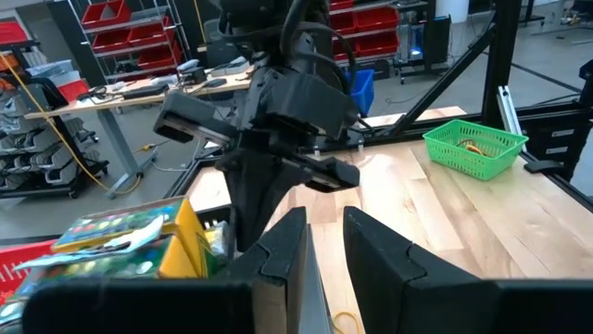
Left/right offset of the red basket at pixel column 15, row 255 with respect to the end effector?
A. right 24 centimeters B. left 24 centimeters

B

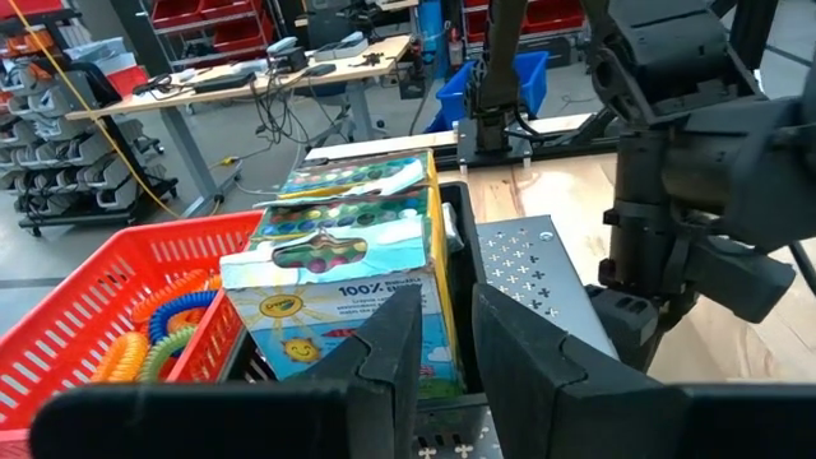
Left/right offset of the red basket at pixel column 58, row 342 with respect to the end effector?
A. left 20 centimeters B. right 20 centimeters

A

